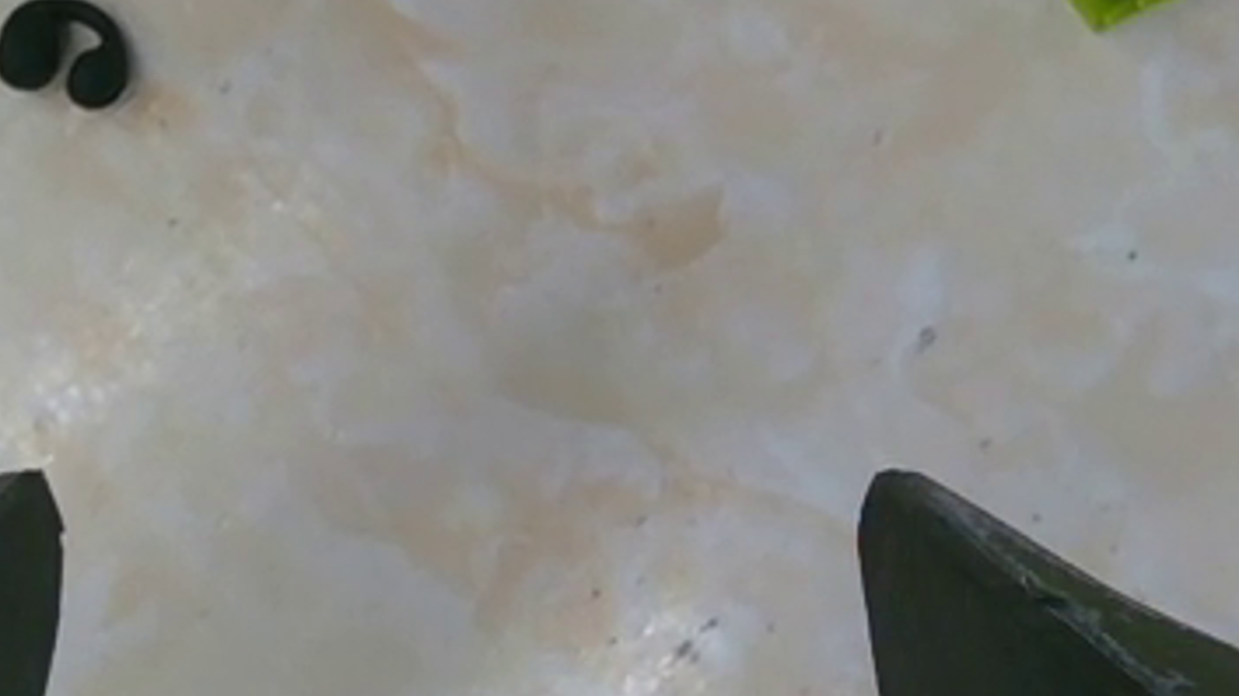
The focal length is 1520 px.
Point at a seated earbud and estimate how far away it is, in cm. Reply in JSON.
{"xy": [33, 47], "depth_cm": 30.9}
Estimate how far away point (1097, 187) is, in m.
0.327
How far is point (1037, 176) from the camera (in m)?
0.326
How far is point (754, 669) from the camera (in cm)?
32.1
